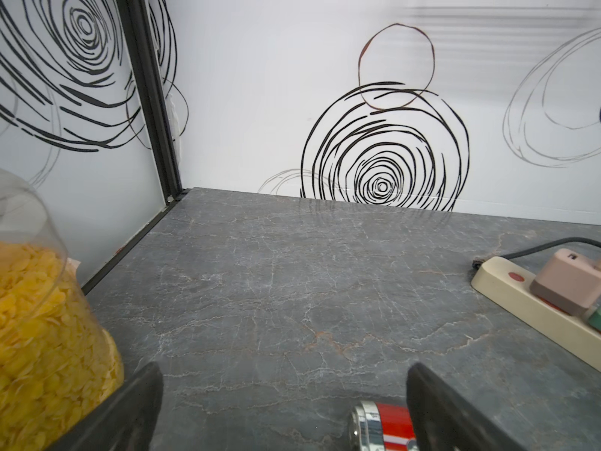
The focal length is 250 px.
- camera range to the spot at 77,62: 314 millimeters
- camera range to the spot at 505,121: 458 millimeters
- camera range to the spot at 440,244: 396 millimeters
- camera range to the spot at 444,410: 74 millimeters
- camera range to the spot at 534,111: 448 millimeters
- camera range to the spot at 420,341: 257 millimeters
